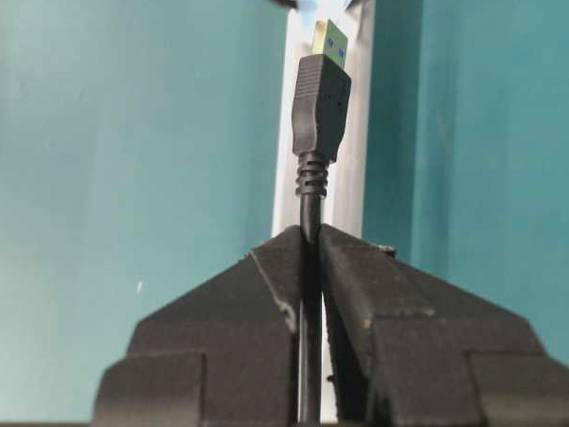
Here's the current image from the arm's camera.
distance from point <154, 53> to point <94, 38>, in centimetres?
2.5 cm
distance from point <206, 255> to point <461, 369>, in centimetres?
15.8 cm
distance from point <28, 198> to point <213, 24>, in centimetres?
9.8 cm
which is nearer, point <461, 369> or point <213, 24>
Point <461, 369>
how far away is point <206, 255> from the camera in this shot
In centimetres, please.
22.8 cm
